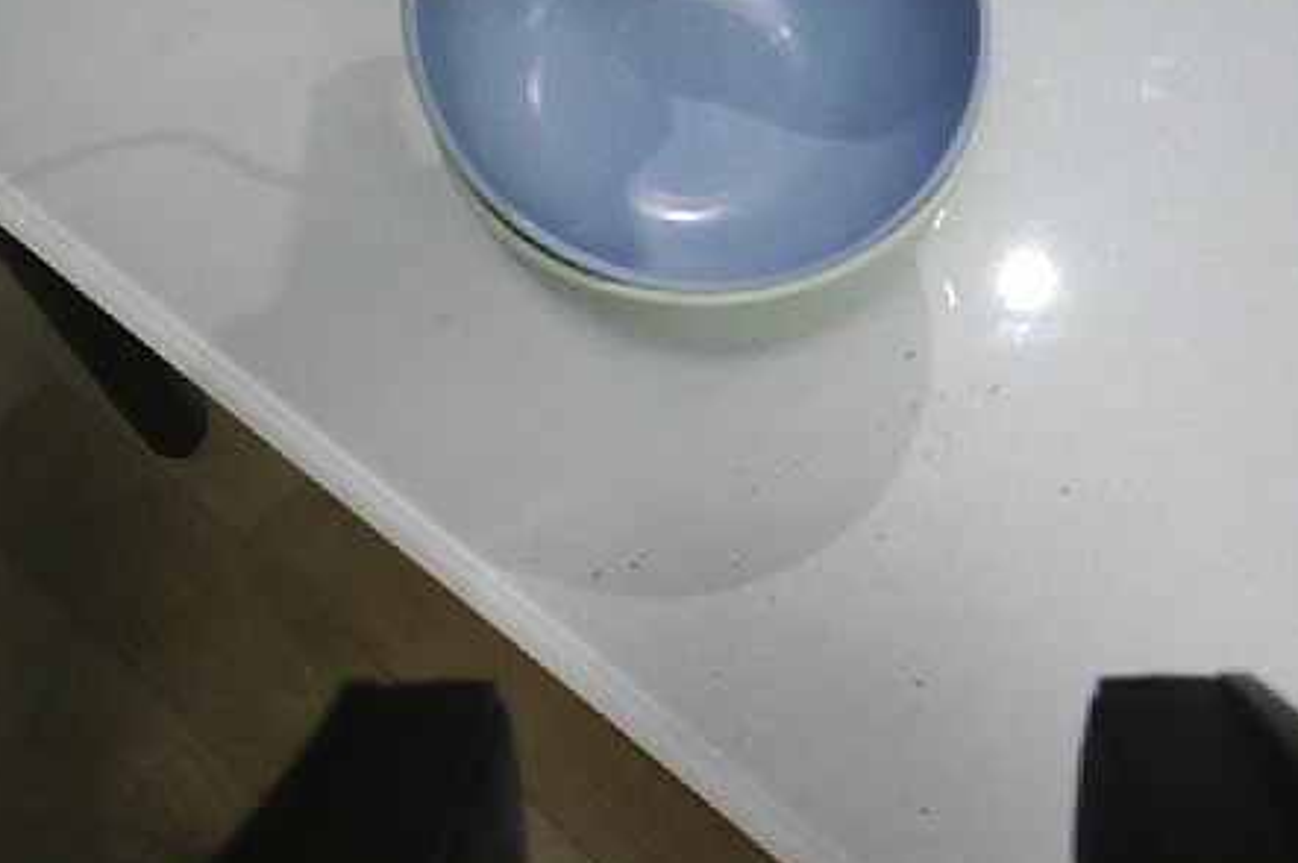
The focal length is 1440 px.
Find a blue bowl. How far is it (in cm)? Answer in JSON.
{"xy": [706, 92], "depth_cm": 39.2}
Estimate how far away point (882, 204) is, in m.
0.357
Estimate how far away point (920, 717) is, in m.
0.330
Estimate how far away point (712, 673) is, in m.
0.336
